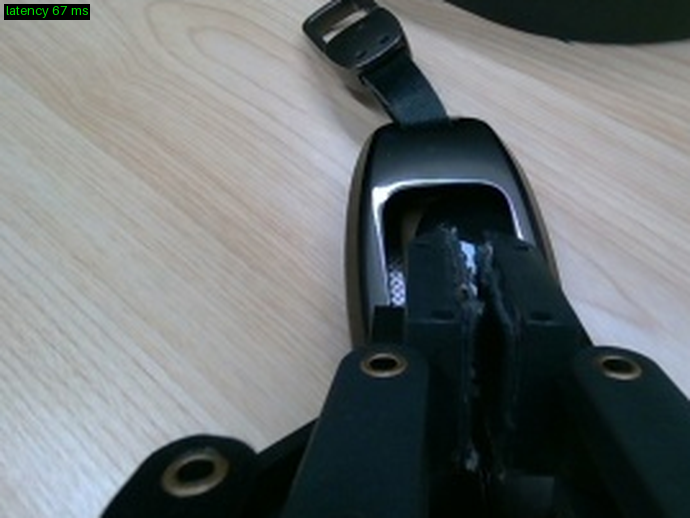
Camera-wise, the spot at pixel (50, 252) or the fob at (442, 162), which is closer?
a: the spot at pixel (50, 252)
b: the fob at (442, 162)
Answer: b
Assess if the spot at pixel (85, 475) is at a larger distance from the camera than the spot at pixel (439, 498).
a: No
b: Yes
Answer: b
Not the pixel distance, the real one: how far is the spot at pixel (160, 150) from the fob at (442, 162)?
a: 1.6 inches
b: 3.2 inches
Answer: b
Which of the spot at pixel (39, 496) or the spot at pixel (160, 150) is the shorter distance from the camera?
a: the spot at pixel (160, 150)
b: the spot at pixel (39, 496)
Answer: b
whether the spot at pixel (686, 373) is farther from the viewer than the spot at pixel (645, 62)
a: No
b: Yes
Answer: a
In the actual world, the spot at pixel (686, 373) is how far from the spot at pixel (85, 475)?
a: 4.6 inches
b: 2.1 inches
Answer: a
